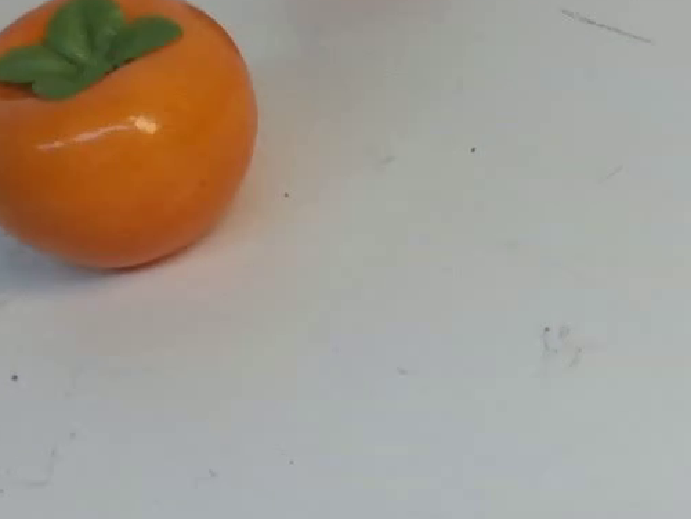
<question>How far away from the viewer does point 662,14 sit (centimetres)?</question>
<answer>Approximately 42.2 centimeters.</answer>
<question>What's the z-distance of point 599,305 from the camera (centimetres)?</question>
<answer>Approximately 32.1 centimeters.</answer>
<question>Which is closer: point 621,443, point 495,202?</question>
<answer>Point 621,443.</answer>
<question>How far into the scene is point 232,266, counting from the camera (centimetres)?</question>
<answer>Approximately 37.0 centimeters.</answer>
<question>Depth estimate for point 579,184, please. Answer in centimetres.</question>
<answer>Approximately 36.1 centimeters.</answer>
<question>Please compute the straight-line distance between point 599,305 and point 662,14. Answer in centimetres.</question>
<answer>Approximately 14.5 centimeters.</answer>
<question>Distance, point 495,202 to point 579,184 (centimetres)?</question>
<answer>Approximately 2.5 centimeters.</answer>
